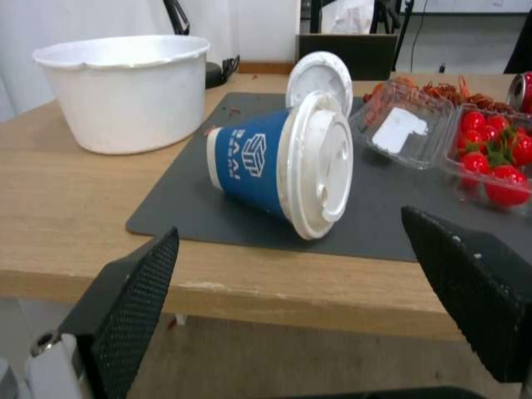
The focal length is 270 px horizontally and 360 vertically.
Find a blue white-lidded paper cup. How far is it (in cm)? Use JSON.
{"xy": [285, 161], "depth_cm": 19.3}
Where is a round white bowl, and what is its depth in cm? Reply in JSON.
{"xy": [130, 93], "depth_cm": 32.6}
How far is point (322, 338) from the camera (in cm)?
106.4
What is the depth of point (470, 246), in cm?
8.3
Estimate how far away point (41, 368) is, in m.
0.06
